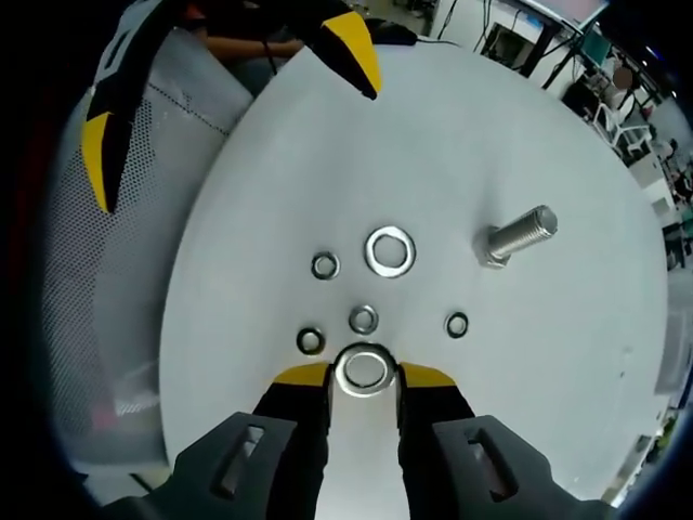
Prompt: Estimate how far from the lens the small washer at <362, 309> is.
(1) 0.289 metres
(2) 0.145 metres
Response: 2

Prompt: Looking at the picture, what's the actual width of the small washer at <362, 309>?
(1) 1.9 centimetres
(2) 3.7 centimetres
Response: 1

